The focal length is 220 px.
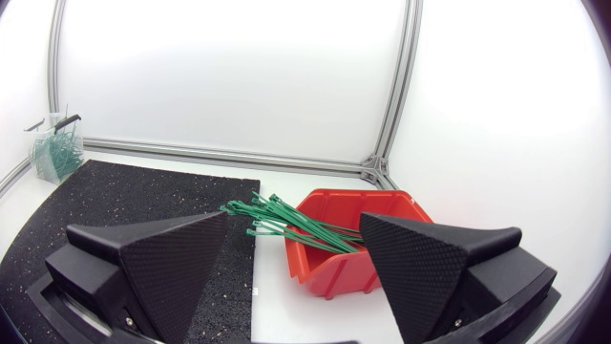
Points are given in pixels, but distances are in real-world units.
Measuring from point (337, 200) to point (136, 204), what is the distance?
1.410 feet

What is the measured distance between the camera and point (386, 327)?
9.61 inches

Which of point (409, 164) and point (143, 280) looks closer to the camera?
point (143, 280)

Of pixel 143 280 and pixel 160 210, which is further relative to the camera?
pixel 160 210

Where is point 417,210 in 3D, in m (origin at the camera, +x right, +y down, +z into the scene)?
(0.220, 0.090, 0.344)

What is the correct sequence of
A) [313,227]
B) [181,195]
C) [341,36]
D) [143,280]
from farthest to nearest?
[341,36]
[181,195]
[313,227]
[143,280]

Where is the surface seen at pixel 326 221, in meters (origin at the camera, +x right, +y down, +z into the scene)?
(0.055, 0.109, 0.384)

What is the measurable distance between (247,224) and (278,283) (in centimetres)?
14.0

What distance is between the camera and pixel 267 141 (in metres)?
0.657

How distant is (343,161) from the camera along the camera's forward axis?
2.314 ft

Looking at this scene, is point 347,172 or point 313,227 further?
point 347,172

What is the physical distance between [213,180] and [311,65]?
1.336 feet

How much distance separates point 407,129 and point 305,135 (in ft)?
1.000

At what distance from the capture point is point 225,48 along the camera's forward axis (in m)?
0.518

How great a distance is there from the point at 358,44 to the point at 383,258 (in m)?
0.611

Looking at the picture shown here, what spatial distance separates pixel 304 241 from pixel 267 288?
0.098 meters

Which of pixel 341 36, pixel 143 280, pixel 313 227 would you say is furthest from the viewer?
pixel 341 36

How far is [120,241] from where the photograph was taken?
39 millimetres

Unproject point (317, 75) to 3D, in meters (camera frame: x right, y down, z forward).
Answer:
(0.059, -0.241, 0.580)

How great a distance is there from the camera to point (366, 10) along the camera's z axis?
1.613 ft

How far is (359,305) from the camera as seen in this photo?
0.936ft

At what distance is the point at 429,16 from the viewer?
41.9cm

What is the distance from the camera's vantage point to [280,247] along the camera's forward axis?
38.3 cm
